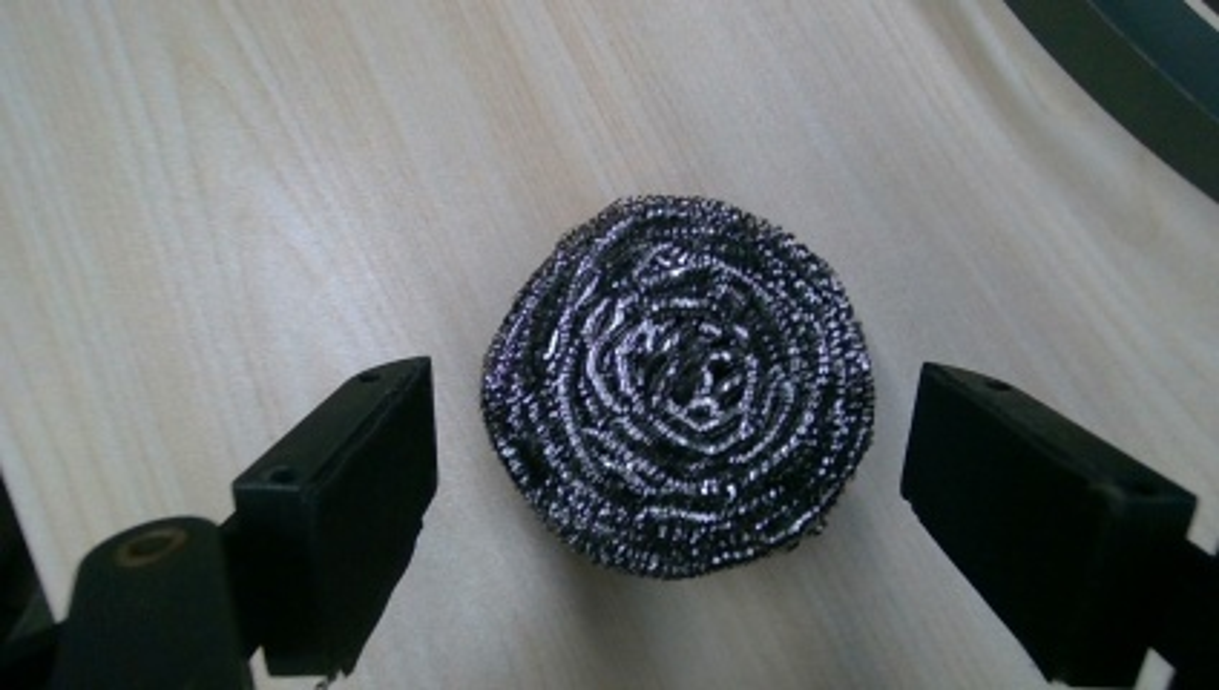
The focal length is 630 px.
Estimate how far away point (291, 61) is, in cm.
13.9
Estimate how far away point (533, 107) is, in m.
0.135
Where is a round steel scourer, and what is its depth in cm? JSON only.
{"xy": [679, 366], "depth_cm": 8.9}
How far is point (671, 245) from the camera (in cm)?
9.3
